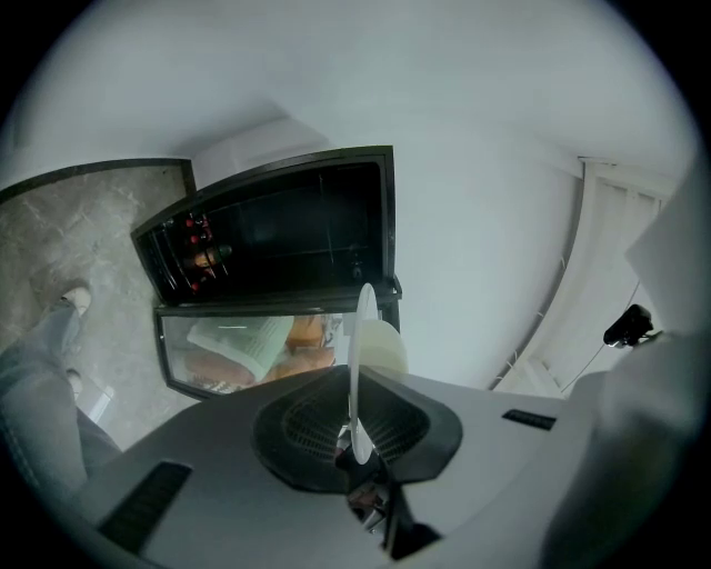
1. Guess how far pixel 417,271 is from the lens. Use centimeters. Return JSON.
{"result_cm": 94.2}
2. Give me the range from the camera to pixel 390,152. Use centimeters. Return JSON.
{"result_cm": 28.8}
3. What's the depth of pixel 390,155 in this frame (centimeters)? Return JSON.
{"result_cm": 29.0}
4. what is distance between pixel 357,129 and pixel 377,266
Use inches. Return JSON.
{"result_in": 24.5}
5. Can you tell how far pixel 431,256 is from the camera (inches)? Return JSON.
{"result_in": 35.4}
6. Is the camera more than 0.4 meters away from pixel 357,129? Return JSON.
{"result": true}
